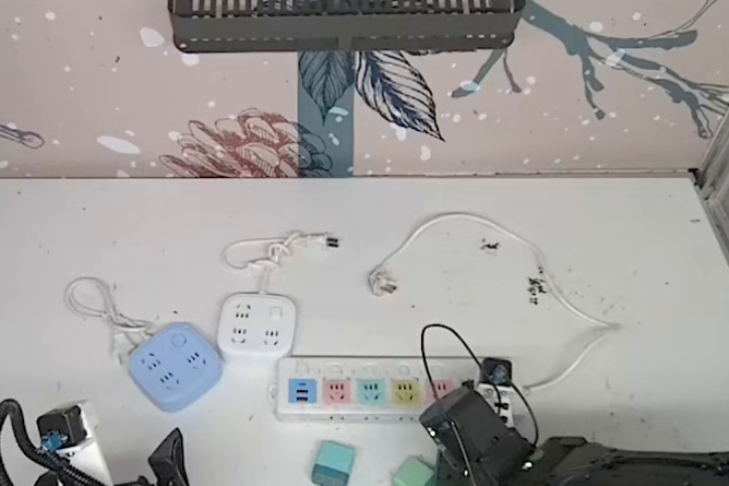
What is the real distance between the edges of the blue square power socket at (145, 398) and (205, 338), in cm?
10.4
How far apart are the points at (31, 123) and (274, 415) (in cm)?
59.0
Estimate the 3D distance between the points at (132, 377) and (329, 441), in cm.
26.3
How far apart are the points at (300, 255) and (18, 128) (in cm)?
47.6
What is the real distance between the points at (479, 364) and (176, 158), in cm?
61.9
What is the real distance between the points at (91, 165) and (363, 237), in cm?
45.4
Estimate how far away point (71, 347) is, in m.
1.056
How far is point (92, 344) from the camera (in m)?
1.056
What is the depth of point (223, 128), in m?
1.210
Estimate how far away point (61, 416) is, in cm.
67.5
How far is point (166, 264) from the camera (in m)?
1.141
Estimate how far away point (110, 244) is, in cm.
116.5
